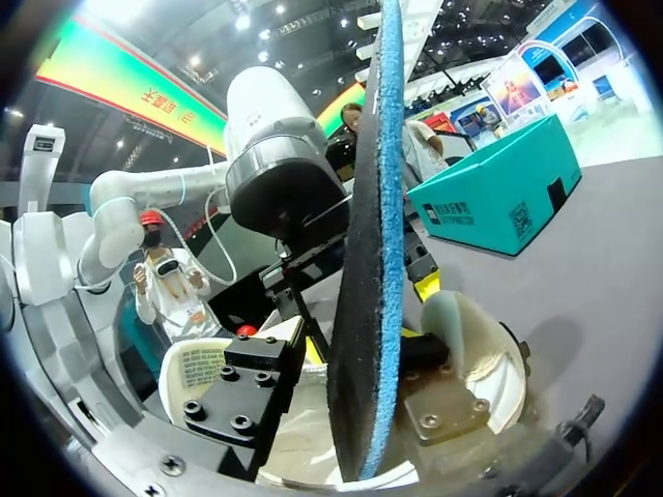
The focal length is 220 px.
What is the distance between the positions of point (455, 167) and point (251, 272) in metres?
2.51

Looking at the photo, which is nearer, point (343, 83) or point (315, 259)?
point (315, 259)

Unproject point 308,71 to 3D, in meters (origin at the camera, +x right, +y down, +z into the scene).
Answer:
(-0.816, -4.833, 5.008)

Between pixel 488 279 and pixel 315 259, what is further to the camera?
pixel 488 279

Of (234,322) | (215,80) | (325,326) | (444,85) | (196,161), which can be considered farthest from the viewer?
(444,85)

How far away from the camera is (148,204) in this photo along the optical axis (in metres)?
0.39

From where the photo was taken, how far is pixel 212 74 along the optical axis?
371.1cm

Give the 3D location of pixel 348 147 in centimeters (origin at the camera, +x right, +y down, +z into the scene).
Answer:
(15.2, -113.2, 257.4)

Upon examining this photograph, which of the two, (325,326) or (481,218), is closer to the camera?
(481,218)

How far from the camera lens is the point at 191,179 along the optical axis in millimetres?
496

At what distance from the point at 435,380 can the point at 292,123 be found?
215 mm

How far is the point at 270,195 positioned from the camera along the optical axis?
0.13 metres

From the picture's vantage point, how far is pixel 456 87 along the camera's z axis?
5546 mm

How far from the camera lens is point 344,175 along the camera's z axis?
264.8cm

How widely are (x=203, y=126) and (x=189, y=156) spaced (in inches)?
36.98

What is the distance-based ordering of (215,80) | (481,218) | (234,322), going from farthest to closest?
1. (215,80)
2. (234,322)
3. (481,218)

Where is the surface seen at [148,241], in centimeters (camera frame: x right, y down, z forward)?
(-111.3, 2.0, 95.3)

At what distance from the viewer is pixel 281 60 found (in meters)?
4.30

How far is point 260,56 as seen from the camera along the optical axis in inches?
155.27

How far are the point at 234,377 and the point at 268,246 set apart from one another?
2668 mm

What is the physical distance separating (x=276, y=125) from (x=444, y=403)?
222 mm

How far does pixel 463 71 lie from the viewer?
514.4 cm

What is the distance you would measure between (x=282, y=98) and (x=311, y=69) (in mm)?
6776
